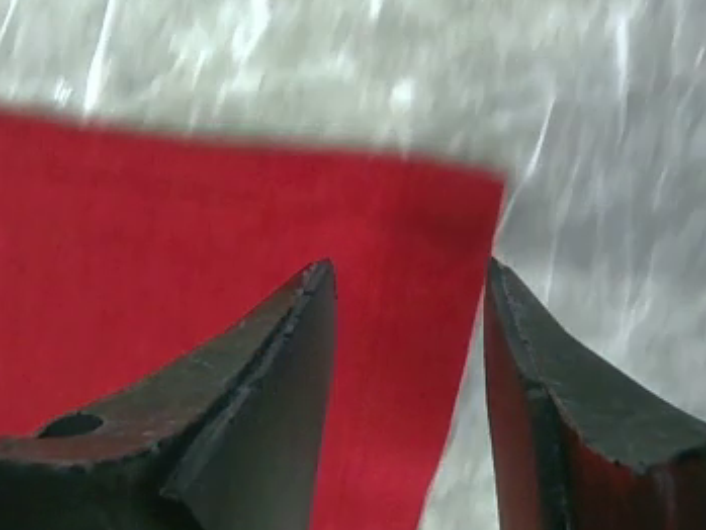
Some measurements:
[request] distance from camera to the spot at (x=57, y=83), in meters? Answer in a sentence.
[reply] In this image, the depth of the spot at (x=57, y=83) is roughly 0.171 m.
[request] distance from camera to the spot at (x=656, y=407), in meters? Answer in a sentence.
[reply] In this image, the depth of the spot at (x=656, y=407) is roughly 0.082 m.
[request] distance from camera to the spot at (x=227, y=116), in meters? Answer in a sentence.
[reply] In this image, the depth of the spot at (x=227, y=116) is roughly 0.171 m.
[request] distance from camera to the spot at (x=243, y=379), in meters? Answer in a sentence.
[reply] In this image, the depth of the spot at (x=243, y=379) is roughly 0.094 m.
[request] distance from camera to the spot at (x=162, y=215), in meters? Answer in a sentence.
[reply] In this image, the depth of the spot at (x=162, y=215) is roughly 0.182 m.
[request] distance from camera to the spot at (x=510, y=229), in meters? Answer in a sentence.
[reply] In this image, the depth of the spot at (x=510, y=229) is roughly 0.178 m.
